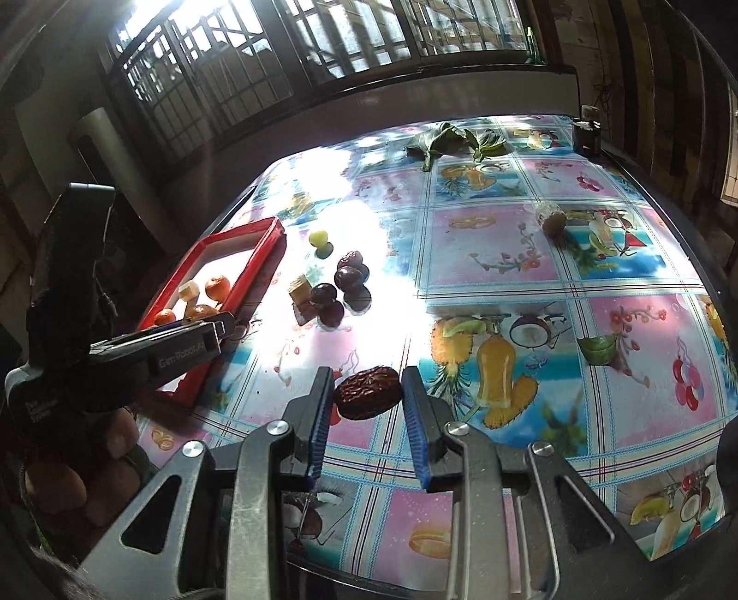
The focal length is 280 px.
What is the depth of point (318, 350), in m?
0.243
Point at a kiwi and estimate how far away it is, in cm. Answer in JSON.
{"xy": [554, 222], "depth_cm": 22.7}
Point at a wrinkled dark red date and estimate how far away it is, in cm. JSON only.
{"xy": [367, 393], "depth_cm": 11.1}
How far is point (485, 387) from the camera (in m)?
0.174
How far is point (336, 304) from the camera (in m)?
0.274
